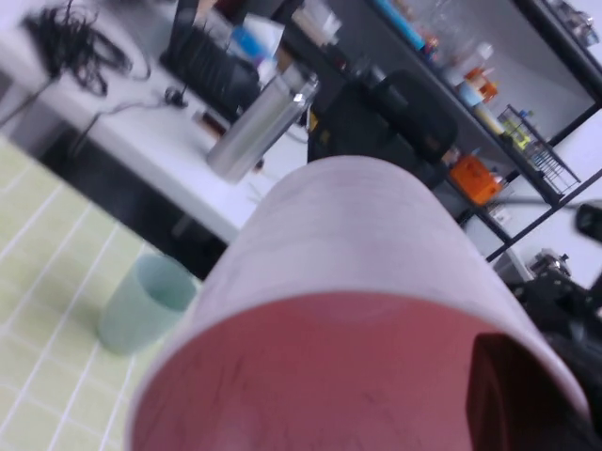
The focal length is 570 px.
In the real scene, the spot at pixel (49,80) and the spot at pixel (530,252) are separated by 8 feet, point to point.
